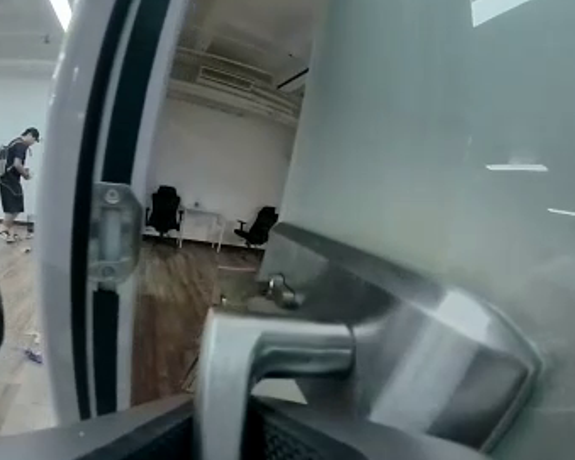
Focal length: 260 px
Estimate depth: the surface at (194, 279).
300.0 centimeters
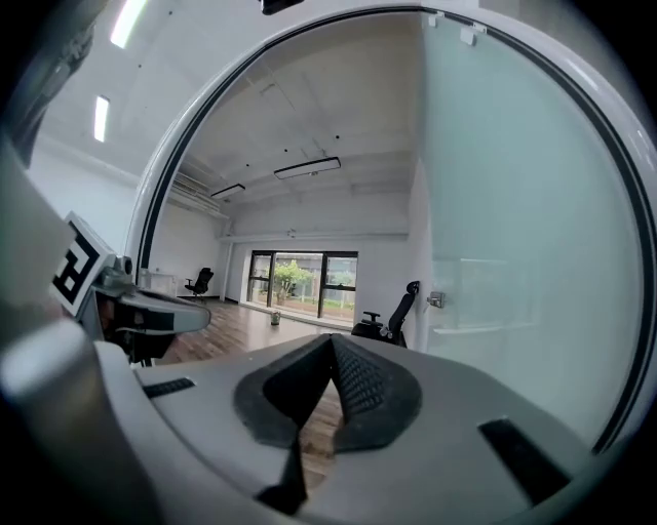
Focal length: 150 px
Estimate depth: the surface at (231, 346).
184.1 centimeters
